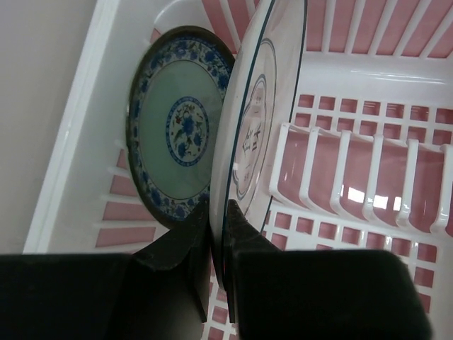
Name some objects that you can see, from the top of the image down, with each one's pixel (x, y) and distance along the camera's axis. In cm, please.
white plastic dish rack: [378, 73]; 25.2 cm
blue floral plate: [177, 95]; 19.6 cm

